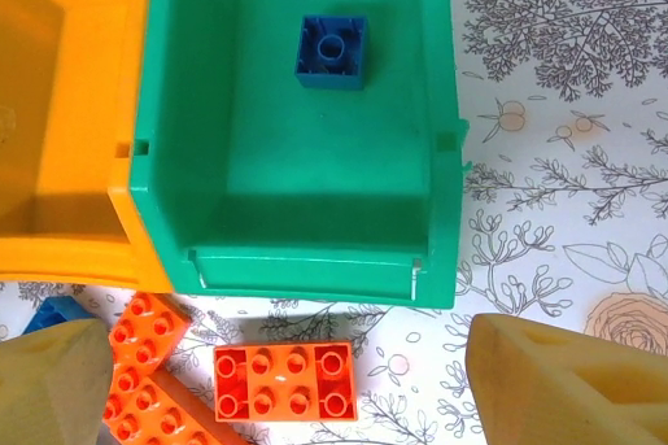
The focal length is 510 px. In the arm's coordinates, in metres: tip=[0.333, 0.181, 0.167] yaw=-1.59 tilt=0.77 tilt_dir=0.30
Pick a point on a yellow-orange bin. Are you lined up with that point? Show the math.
Yellow-orange bin: pixel (17, 148)
Where the gripper would land, going straight down: (381, 311)
Gap right in the image ≈ -0.193 m
Gap up in the image ≈ 0.089 m
Image right, in the arm's axes = (cos(yaw), sin(yaw)) = (cos(-1.59), sin(-1.59)) = (-0.019, -1.000)
Image up, in the arm's axes = (-sin(yaw), cos(yaw)) = (1.000, -0.019)
Move = gap right · image right + gap up · image up = -0.193 · (-0.019, -1.000) + 0.089 · (1.000, -0.019) = (0.093, 0.191) m
Target = tip + move = (0.333, 0.181) + (0.093, 0.191) = (0.426, 0.372) m
Distance to move = √(0.093² + 0.191²) = 0.212 m
Lined up (within 0.02 m)? 0.212 ≥ 0.02, so no
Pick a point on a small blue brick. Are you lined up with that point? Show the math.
Small blue brick: pixel (332, 40)
Where the gripper would land, going straight down: (381, 311)
Gap right in the image ≈ -0.011 m
Gap up in the image ≈ 0.126 m
Image right, in the arm's axes = (cos(yaw), sin(yaw)) = (cos(-1.59), sin(-1.59)) = (-0.019, -1.000)
Image up, in the arm's axes = (-sin(yaw), cos(yaw)) = (1.000, -0.019)
Move = gap right · image right + gap up · image up = -0.011 · (-0.019, -1.000) + 0.126 · (1.000, -0.019) = (0.126, 0.009) m
Target = tip + move = (0.333, 0.181) + (0.126, 0.009) = (0.459, 0.190) m
Distance to move = √(0.126² + 0.009²) = 0.126 m
Lined up (within 0.02 m)? 0.126 ≥ 0.02, so no
